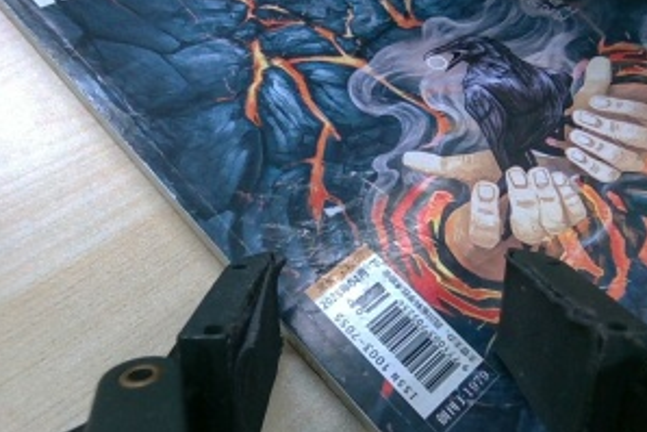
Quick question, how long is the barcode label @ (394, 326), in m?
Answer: 0.038 metres
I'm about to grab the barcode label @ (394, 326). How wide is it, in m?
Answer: 0.016 metres
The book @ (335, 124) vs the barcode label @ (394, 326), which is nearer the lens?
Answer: the barcode label
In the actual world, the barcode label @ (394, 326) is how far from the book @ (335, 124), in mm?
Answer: 63 millimetres
